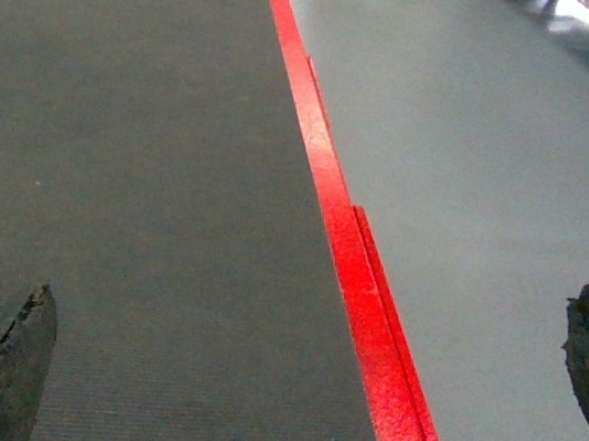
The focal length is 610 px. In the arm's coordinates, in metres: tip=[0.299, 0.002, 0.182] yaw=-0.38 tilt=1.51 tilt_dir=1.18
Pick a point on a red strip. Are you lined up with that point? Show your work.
Red strip: pixel (347, 263)
Going straight down, the gripper lands: below the picture
Error right in the picture ≈ 0.119 m
Error up in the picture ≈ 0.250 m
Picture right, in the arm's axes = (cos(yaw), sin(yaw)) = (cos(-0.38), sin(-0.38)) = (0.929, -0.371)
Picture up, in the arm's axes = (-sin(yaw), cos(yaw)) = (0.371, 0.929)
Move = error right × picture right + error up × picture up = 0.119 × (0.929, -0.371) + 0.250 × (0.371, 0.929) = (0.203, 0.188) m
Target = tip + move = (0.299, 0.002) + (0.203, 0.188) = (0.502, 0.190) m
Distance to move = √(0.203² + 0.188²) = 0.277 m
Lined up (within 0.02 m)? 0.277 ≥ 0.02, so no
